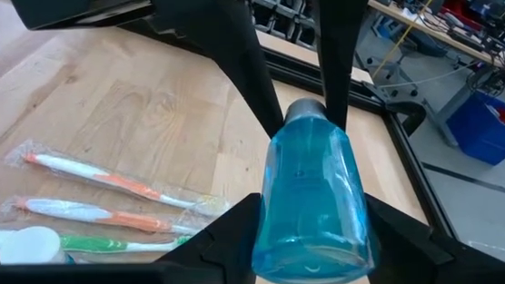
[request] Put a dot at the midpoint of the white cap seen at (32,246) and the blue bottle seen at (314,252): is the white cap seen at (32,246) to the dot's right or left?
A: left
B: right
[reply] A
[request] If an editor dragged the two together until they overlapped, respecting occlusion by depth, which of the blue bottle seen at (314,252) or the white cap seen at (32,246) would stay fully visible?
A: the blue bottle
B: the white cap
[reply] A
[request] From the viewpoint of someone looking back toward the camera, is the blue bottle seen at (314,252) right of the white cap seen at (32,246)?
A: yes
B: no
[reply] B
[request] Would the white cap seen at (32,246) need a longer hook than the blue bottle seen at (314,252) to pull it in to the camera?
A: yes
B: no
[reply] A
